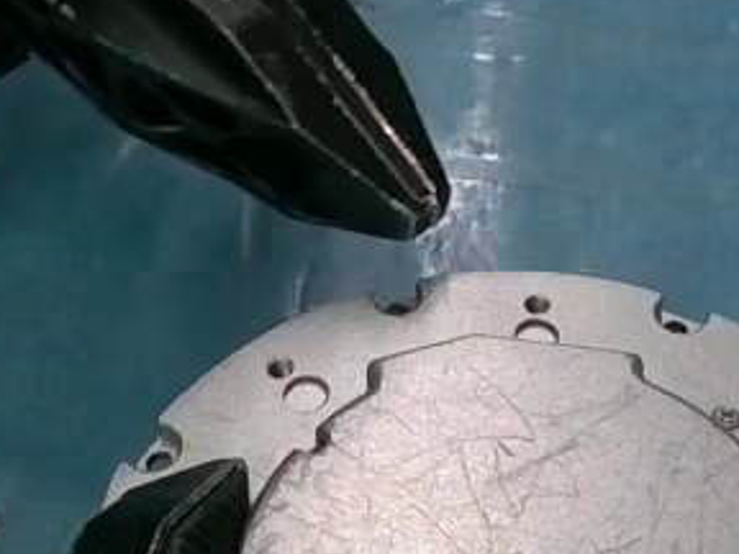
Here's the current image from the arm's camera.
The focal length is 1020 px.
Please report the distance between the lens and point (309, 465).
0.095 metres
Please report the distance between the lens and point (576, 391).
0.100 metres
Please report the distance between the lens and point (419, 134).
0.121 metres
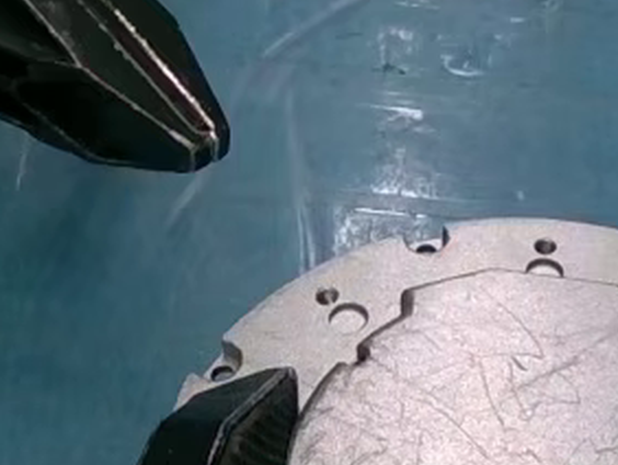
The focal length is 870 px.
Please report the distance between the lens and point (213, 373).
0.102 metres
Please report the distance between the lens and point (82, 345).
0.158 metres
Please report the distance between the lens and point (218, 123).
0.122 metres
